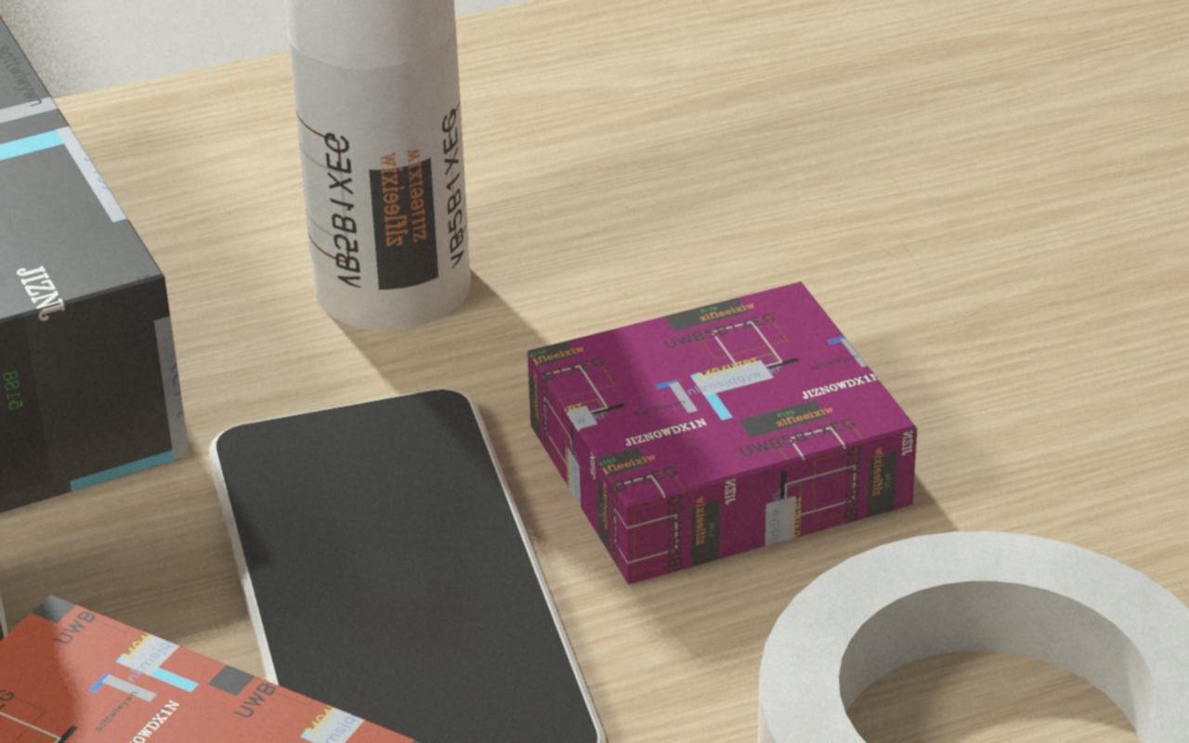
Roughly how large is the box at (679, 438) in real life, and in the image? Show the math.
Real size ≈ 9.1 cm
Endpoints: (559, 472), (880, 382)
Apparent size = √((880 − 559)² + (472 − 382)²) = 333 px
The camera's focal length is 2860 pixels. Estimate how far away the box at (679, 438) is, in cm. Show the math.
Distance from the camera = focal length × real size ÷ apparent size = 2860 × 9.1 ÷ 333 = 78.2 cm
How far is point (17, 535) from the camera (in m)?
0.779
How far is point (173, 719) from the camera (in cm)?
63.0
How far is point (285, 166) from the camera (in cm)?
92.2
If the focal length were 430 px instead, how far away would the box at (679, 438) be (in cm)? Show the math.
Distance from the camera = focal length × real size ÷ apparent size = 430 × 9.1 ÷ 333 = 11.8 cm
